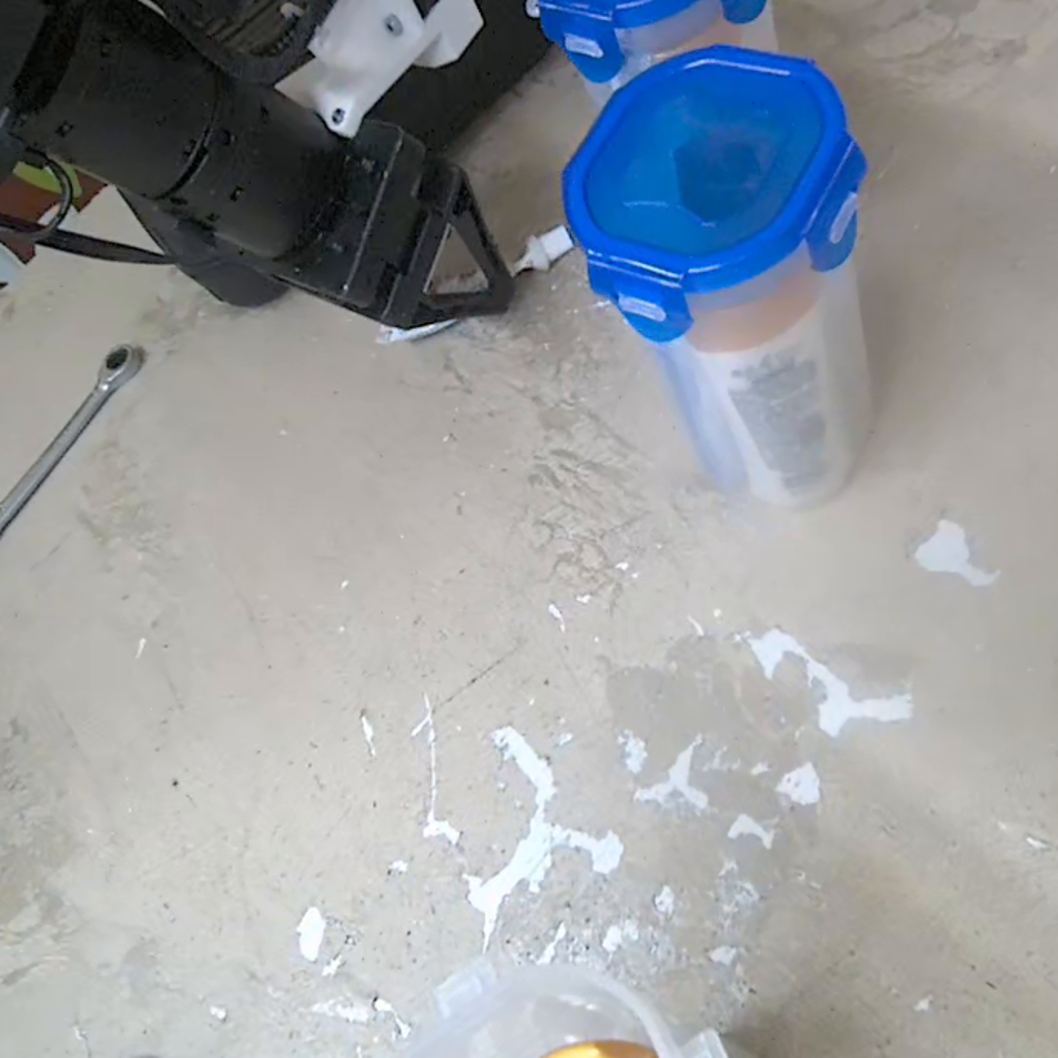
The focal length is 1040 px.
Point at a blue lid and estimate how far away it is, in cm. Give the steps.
Position in the image: (714, 175)
Endpoints: (576, 241), (847, 121)
Span in the image = √((847 − 576)² + (241 − 121)²) = 296 px
Real span ≈ 8.3 cm
Depth = focal length × real span / span in the image = 1040 × 8.3 / 296 = 29.2 cm
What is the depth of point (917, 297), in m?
0.440
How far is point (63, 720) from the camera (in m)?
0.470
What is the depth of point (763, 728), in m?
0.376
